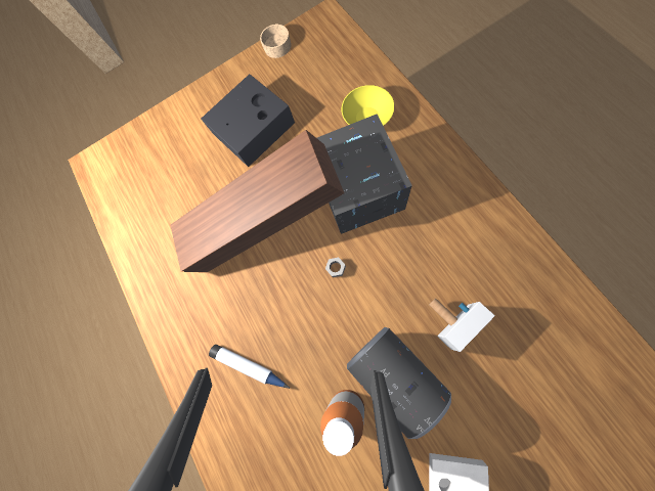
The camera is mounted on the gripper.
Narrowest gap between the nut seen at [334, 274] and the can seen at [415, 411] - 94 millimeters
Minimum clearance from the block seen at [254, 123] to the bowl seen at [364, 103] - 82 millimeters
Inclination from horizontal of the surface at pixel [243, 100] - 0°
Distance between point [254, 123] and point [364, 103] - 185 millimeters
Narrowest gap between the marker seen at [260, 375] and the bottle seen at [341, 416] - 58 millimeters
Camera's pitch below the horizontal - 74°
